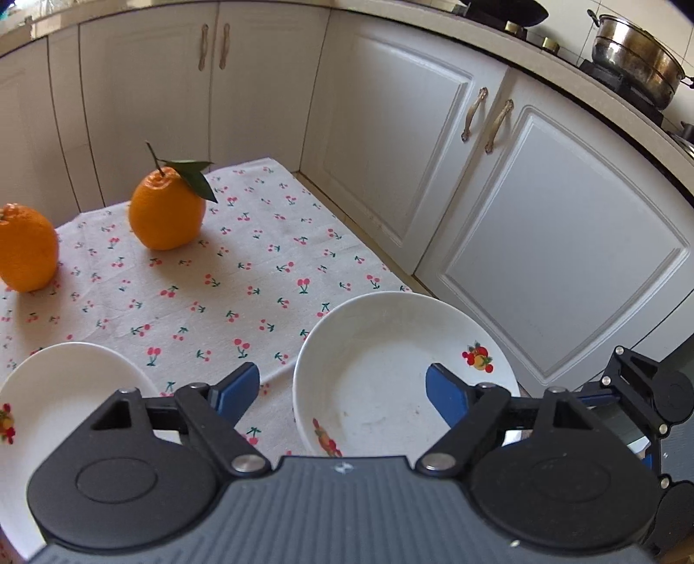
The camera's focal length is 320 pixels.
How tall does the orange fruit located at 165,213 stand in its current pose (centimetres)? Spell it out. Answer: eight centimetres
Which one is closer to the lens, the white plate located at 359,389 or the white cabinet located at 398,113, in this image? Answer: the white plate
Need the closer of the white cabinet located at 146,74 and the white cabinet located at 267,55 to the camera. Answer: the white cabinet located at 146,74
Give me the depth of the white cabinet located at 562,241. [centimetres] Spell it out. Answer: fifty-eight centimetres
